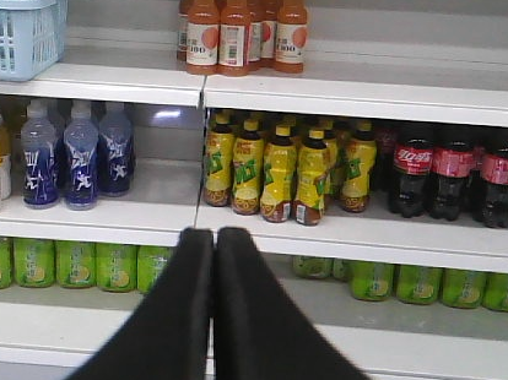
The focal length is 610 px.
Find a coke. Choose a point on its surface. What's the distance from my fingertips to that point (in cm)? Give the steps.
Where the fingertips would meet: at (214, 272), depth ≈ 12.0 cm
Coke: at (411, 164), depth ≈ 128.2 cm
Forward = object depth − fingertip depth = 128.2 − 12.0 = 116.2 cm
Right of the fingertips ≈ 41.6 cm
Down from the fingertips ≈ 6.3 cm
Total distance = √(forward² + right² + down²) = √(116.2² + 41.6² + 6.3²) = 123.6 cm
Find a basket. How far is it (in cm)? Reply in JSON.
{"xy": [3, 17], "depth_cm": 105.4}
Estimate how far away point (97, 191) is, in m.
1.311
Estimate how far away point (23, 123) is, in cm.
135.7
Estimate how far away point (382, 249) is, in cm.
119.7
